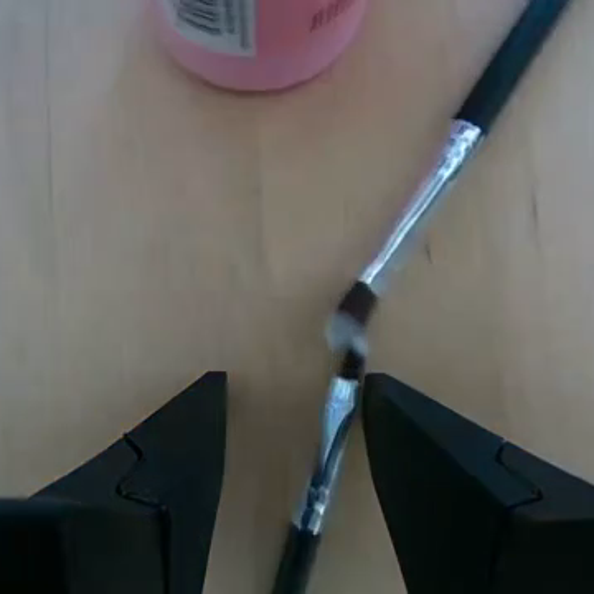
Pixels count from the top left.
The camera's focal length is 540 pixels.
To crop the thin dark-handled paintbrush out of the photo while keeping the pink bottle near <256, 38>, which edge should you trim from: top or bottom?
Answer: bottom
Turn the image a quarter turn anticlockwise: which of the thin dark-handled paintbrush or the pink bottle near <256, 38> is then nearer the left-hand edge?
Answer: the pink bottle
